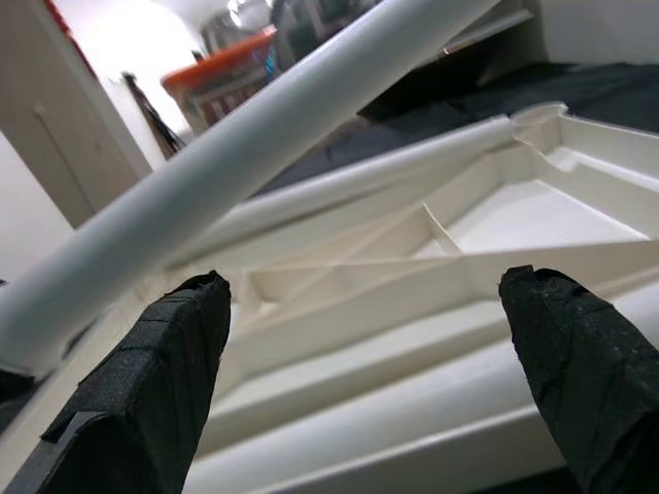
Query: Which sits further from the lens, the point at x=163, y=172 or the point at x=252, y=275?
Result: The point at x=252, y=275.
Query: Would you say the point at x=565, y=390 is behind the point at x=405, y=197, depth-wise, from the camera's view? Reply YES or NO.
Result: NO.
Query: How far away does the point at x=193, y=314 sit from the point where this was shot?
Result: 8.3 cm.
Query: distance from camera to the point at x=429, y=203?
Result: 31.1 cm.
